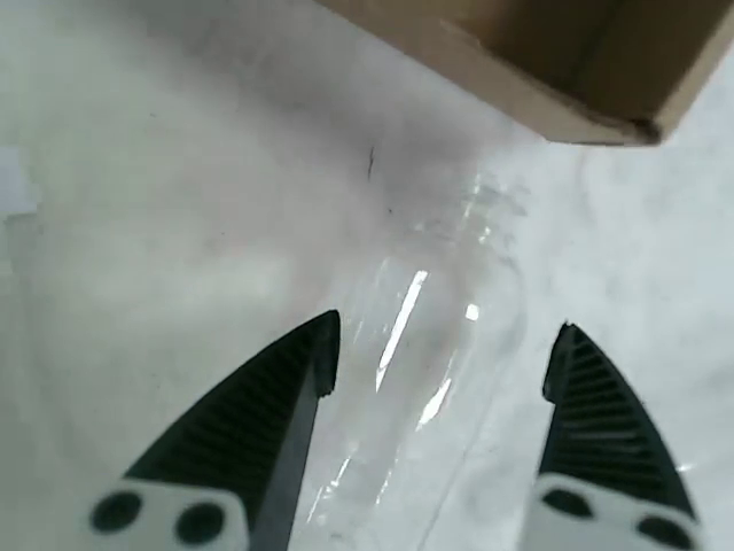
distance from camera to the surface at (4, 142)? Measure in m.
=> Approximately 0.142 m.
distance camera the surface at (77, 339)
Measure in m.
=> Approximately 0.152 m.
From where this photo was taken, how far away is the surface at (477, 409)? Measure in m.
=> Approximately 0.156 m.
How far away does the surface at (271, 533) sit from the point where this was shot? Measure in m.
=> Approximately 0.084 m.
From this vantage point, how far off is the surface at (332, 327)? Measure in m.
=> Approximately 0.132 m.
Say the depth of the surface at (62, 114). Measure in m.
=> Approximately 0.140 m.
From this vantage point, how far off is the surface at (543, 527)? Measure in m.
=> Approximately 0.071 m.
